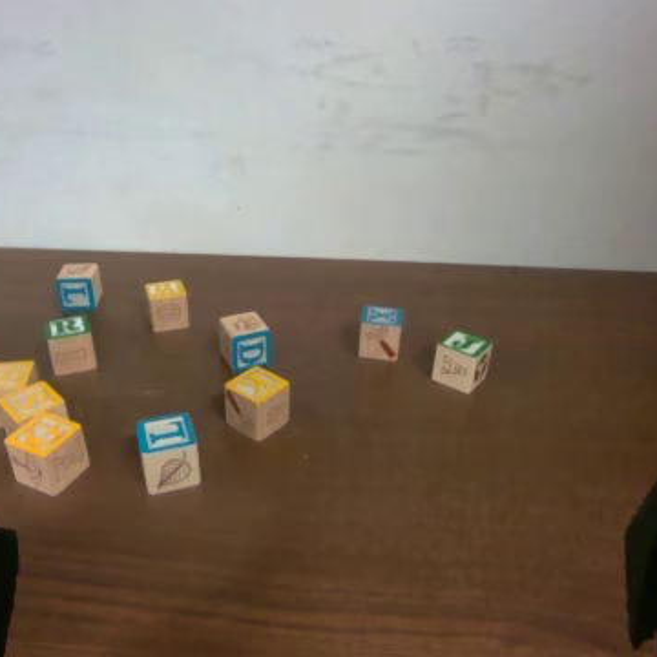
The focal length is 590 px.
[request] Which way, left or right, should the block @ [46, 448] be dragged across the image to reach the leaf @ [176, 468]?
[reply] Right
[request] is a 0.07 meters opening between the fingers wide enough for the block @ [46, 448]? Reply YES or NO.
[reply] YES
